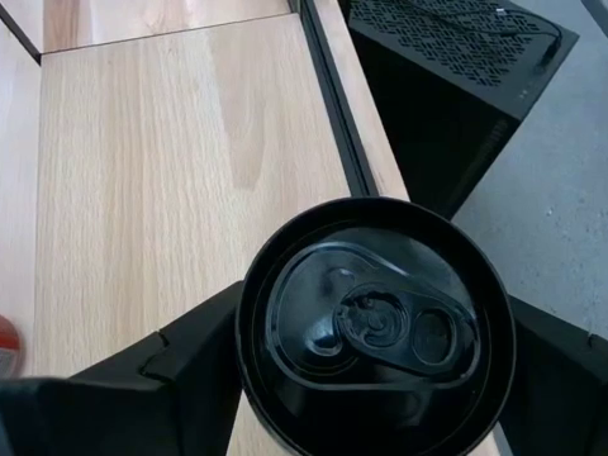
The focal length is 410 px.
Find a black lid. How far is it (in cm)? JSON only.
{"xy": [375, 336], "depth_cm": 7.1}
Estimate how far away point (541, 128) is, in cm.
136.8
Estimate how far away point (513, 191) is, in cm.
127.8
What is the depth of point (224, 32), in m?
0.312
